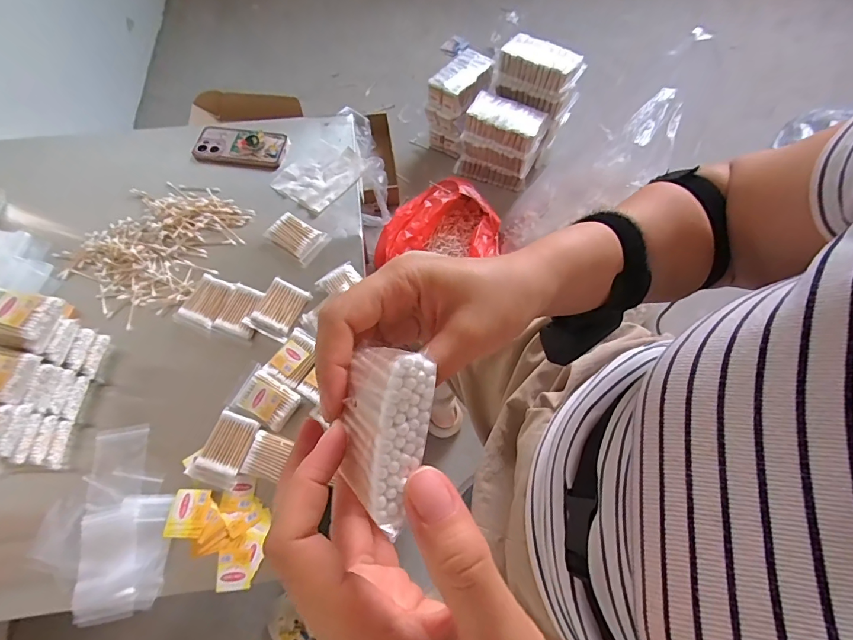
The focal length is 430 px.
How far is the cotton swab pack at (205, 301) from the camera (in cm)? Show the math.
Edge pixels: (217, 278), (192, 322)
Real span across the view ≈ 7.7 cm
Span in pixels = √((217 − 192)² + (322 − 278)²) = 51 px
Distance = focal length × real span / span in pixels = 430 × 7.7 / 51 = 64.9 cm
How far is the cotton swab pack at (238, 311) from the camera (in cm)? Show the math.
Edge pixels: (249, 287), (231, 335)
Real span across the view ≈ 7.7 cm
Span in pixels = √((249 − 231)² + (335 − 287)²) = 51 px
Distance = focal length × real span / span in pixels = 430 × 7.7 / 51 = 64.9 cm
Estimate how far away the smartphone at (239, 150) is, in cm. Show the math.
Edge pixels: (195, 142), (284, 152)
Real span across the view ≈ 16.7 cm
Span in pixels = √((284 − 195)² + (152 − 142)²) = 90 px
Distance = focal length × real span / span in pixels = 430 × 16.7 / 90 = 79.8 cm
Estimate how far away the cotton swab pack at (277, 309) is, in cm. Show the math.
Edge pixels: (293, 285), (262, 334)
Real span across the view ≈ 8.7 cm
Span in pixels = √((293 − 262)² + (334 − 285)²) = 58 px
Distance = focal length × real span / span in pixels = 430 × 8.7 / 58 = 64.5 cm
